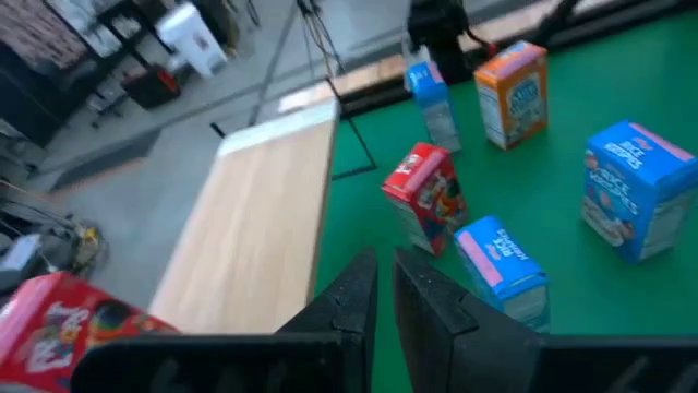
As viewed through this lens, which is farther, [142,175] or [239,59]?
[239,59]

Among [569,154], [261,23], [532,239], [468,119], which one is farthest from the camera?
[261,23]

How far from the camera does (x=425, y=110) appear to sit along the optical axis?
1.571 ft

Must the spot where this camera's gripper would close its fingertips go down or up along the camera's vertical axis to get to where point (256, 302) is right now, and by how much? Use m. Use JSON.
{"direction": "down", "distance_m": 0.075}

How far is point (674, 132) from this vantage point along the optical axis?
0.42m

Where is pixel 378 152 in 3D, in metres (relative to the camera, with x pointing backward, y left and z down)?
(-0.612, -0.046, -0.082)

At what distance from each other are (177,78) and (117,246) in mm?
2129

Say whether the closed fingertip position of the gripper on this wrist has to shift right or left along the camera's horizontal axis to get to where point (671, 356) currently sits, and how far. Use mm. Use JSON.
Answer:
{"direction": "right", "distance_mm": 22}

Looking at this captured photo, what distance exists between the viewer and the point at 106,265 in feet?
7.55

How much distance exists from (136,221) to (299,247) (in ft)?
8.64

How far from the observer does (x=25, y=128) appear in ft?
13.22

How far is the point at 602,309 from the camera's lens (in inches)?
13.19

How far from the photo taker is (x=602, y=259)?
36.2 cm

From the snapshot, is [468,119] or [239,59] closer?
[468,119]

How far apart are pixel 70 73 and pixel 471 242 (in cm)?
535.0

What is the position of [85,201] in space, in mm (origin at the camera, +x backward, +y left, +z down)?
(-3062, 2335, 13)

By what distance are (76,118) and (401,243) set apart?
19.527 feet

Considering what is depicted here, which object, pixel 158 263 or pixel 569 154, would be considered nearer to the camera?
pixel 569 154

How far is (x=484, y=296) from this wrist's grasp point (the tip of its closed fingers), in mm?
242

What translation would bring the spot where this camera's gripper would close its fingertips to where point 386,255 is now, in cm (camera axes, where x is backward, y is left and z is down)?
(-36.6, -3.6, 5.6)

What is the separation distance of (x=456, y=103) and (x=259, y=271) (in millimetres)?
448

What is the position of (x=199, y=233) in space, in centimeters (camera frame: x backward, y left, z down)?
(-42.2, 18.4, 4.0)

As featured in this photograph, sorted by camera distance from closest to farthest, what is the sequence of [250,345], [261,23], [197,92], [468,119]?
1. [250,345]
2. [468,119]
3. [197,92]
4. [261,23]

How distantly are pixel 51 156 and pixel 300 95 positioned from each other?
4900mm

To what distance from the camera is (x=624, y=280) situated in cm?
34.3

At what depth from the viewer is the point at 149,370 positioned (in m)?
0.04

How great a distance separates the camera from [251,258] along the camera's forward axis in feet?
1.19
